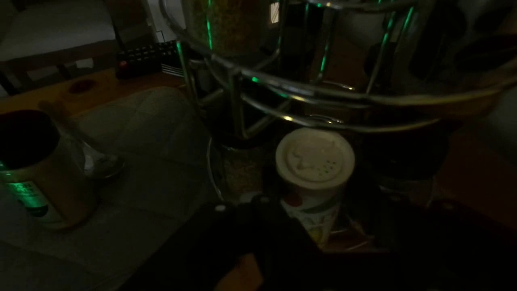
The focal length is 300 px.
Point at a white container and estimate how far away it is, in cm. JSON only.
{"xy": [314, 159], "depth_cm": 14.9}
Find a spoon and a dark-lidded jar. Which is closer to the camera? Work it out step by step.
Spoon: pixel (100, 161), depth ≈ 26.2 cm
Dark-lidded jar: pixel (45, 174), depth ≈ 19.0 cm
Comparison: 19.0 < 26.2
Closer to the camera: dark-lidded jar
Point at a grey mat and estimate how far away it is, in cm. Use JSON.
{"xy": [149, 133], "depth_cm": 29.7}
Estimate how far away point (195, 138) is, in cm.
29.2
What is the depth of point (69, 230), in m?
0.230
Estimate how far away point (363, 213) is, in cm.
14.3
